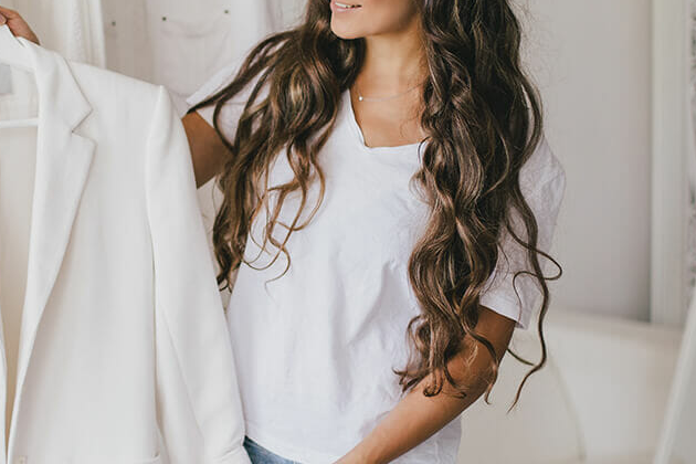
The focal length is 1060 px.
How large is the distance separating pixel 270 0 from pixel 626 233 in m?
1.83

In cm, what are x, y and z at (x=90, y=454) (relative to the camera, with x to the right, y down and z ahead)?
(-35, 30, 143)

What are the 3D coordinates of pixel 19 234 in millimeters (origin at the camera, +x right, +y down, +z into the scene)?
(-467, 5, 1471)

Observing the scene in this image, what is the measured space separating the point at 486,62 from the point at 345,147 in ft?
0.77

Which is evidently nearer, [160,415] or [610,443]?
[160,415]

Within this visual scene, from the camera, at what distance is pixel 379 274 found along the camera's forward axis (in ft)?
4.84

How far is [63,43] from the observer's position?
5.37 feet

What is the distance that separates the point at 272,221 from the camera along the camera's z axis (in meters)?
1.50

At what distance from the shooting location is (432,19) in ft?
4.87

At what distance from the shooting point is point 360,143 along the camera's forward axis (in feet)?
5.02

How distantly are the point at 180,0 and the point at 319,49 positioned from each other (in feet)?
1.23

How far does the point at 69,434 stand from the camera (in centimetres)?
142

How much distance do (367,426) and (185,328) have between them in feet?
0.94

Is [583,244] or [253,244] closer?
[253,244]

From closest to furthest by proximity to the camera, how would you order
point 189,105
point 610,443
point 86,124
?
point 86,124 < point 189,105 < point 610,443

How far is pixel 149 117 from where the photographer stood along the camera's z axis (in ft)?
4.75

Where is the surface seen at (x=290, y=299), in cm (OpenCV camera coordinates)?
(-8, 10, 150)

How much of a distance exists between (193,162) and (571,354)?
1.61 meters

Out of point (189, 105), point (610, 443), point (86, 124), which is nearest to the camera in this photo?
point (86, 124)

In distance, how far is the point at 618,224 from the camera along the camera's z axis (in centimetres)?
332

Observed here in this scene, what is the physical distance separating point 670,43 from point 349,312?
2.03 metres

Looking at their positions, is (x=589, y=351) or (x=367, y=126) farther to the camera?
(x=589, y=351)

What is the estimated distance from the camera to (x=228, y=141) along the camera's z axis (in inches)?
65.2
